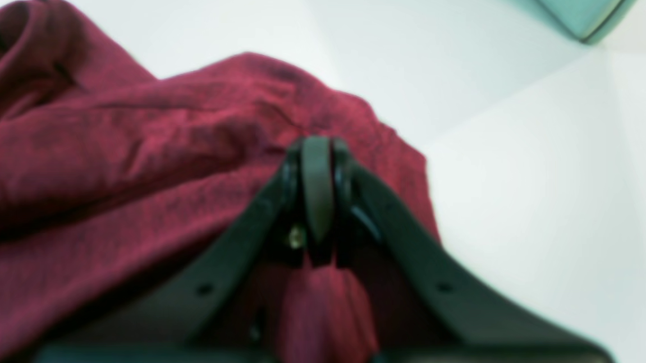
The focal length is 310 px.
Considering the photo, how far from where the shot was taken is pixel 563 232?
157mm

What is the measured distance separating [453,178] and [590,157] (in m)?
0.091

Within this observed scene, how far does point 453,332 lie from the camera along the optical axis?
48mm

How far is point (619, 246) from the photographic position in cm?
15.6

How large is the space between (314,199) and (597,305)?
15.3 centimetres

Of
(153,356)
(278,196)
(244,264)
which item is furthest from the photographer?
(278,196)

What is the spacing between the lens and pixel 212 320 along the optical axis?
5.1 cm

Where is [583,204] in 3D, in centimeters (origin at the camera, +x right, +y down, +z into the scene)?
(14.4, 1.3, 16.6)

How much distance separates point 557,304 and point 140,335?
17.1 centimetres

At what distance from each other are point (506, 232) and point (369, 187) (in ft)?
0.344

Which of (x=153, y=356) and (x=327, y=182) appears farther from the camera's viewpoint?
(x=327, y=182)

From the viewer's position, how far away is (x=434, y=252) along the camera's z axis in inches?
2.62

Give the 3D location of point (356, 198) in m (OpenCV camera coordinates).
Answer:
(0.010, 0.005, 0.091)

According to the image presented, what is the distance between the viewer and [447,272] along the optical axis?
6.1 centimetres

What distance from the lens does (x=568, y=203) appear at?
16.5cm

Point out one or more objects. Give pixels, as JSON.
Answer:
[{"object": "box", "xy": [585, 4]}, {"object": "t-shirt", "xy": [108, 150]}]

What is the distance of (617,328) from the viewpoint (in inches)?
5.48

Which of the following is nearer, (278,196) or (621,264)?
(278,196)
